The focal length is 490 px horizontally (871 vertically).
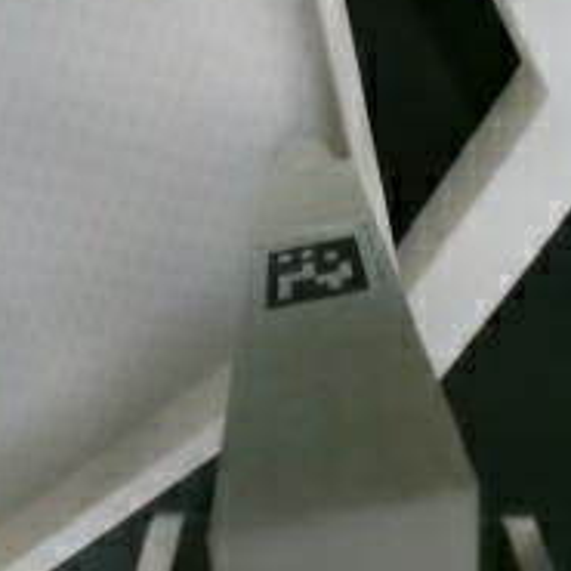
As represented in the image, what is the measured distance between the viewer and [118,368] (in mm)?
188

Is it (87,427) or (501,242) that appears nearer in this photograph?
(501,242)

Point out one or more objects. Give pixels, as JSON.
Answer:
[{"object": "leg", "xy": [328, 418]}]

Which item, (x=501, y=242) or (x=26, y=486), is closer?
(x=501, y=242)

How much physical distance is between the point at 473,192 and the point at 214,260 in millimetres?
83

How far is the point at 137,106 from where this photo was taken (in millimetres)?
151

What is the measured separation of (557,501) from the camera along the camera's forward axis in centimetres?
19.6

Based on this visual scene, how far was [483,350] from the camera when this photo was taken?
0.186 m

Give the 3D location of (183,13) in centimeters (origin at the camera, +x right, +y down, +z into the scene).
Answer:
(-3.4, -5.1, 16.7)

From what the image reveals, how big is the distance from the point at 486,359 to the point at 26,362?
186 millimetres

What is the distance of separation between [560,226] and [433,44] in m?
0.060

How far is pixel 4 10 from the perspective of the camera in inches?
6.88

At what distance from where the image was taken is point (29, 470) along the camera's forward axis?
0.714 feet

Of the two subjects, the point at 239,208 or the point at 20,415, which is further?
the point at 20,415

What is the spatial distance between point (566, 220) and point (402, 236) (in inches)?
2.26

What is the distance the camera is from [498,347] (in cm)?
18.5

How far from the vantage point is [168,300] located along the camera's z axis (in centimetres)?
16.9

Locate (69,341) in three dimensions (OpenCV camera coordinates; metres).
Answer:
(-0.087, 0.013, 0.201)
